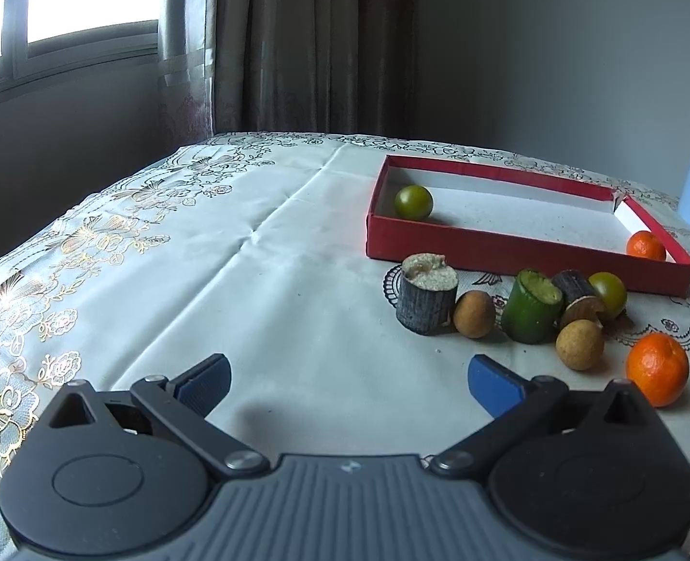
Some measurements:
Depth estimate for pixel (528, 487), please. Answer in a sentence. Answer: Pixel (528, 487) sits about 0.049 m away.
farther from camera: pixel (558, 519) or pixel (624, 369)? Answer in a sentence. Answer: Pixel (624, 369) is further.
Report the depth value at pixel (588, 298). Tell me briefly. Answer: Depth: 0.179 m.
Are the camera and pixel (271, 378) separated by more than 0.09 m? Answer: yep
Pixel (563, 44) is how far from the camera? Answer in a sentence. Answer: That's 0.799 m.
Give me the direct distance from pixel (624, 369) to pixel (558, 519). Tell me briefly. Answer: About 0.191 m, straight-line.
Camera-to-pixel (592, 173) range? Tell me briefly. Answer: Depth: 0.563 m.
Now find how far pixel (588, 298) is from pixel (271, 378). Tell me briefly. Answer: Straight line: 0.184 m.
